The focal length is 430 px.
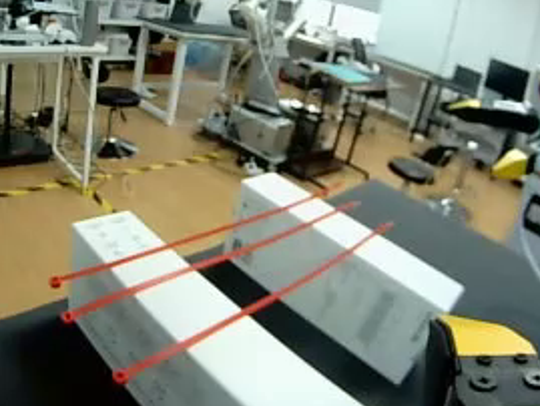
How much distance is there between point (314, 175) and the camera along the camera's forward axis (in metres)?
2.922

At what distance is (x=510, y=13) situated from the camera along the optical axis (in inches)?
156.58

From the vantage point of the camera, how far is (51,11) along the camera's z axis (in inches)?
68.95

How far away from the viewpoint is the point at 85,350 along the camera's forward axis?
353mm

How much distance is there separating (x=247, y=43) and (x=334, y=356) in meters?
2.911

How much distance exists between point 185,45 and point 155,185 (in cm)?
120.9

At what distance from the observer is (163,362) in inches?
10.99

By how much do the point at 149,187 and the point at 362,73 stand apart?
5.050ft

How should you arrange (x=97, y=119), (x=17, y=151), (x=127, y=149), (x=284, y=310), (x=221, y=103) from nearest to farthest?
(x=284, y=310), (x=17, y=151), (x=127, y=149), (x=97, y=119), (x=221, y=103)

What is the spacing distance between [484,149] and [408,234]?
13.548 feet

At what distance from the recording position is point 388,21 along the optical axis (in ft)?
16.487

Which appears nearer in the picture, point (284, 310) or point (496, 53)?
point (284, 310)

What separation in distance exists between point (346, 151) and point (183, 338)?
11.123 ft

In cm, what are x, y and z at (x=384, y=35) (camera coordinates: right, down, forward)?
(156.8, -210.6, 512.3)

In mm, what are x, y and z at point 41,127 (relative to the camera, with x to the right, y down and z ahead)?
(-1501, -474, 2484)

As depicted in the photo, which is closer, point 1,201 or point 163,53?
point 1,201

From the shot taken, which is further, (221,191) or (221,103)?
(221,103)

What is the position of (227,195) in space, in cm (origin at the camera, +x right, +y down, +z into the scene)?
(-23.8, -3.9, 240.5)

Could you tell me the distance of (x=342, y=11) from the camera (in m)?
5.410

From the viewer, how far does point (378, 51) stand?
523.6 centimetres

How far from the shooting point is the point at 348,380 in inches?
16.27

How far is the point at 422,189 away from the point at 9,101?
3016mm

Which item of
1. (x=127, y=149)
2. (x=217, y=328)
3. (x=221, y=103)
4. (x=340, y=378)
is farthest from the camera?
(x=221, y=103)
